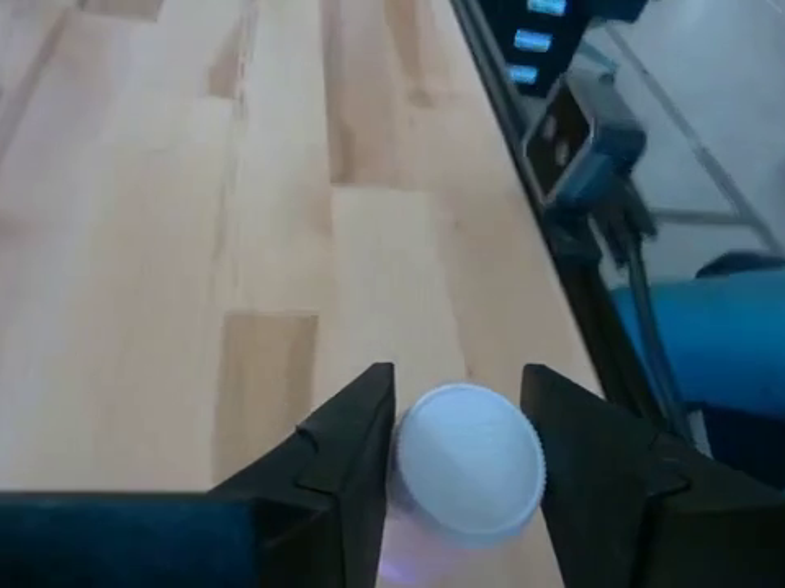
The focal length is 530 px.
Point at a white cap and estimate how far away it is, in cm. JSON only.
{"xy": [471, 464], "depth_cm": 8.7}
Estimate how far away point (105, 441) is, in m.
0.145
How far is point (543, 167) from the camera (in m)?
0.238
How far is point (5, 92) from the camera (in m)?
0.221
